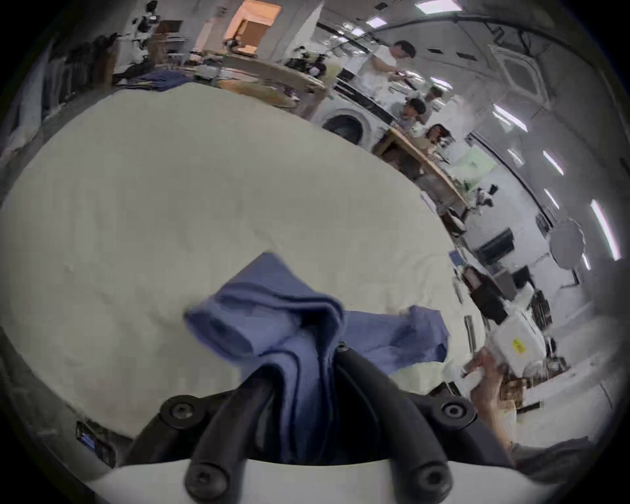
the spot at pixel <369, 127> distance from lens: 123 cm
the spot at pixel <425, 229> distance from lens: 79 cm
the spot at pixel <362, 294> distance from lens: 36 cm
